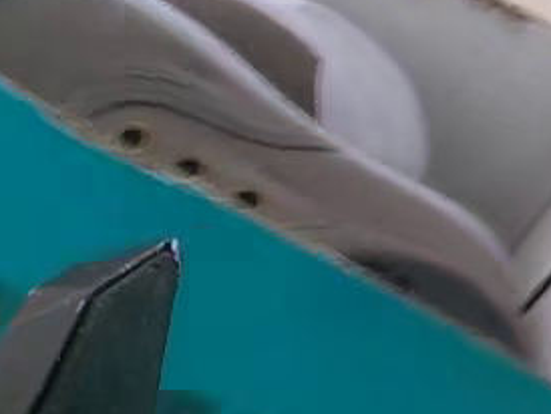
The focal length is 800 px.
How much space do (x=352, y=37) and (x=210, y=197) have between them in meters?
0.101

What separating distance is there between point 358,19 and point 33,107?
131 mm

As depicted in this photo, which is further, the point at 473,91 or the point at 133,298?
the point at 473,91

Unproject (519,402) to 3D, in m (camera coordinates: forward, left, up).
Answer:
(0.128, -0.041, -0.033)

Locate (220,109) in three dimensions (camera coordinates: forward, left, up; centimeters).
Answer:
(18.6, 1.2, 2.2)

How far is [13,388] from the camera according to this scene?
0.224 feet

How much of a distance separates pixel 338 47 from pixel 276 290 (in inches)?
3.81

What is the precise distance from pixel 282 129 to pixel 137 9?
0.137 feet

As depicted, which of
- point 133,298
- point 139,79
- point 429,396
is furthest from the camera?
point 139,79

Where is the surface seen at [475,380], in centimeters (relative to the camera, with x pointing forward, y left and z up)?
(13.0, -3.4, -2.9)

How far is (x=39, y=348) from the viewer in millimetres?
72

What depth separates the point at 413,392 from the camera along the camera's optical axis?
138mm

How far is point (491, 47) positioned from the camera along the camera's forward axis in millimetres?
233

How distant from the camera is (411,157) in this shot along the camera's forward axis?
21.2 centimetres

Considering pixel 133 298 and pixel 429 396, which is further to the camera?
pixel 429 396

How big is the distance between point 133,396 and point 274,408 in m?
0.075

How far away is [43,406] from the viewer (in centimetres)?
6.6

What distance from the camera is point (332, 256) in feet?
0.429

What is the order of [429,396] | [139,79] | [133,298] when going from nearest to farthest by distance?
[133,298]
[429,396]
[139,79]

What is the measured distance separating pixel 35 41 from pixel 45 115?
0.046 meters

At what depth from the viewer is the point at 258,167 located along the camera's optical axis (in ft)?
0.611

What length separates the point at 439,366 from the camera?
0.132m

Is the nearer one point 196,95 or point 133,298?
point 133,298
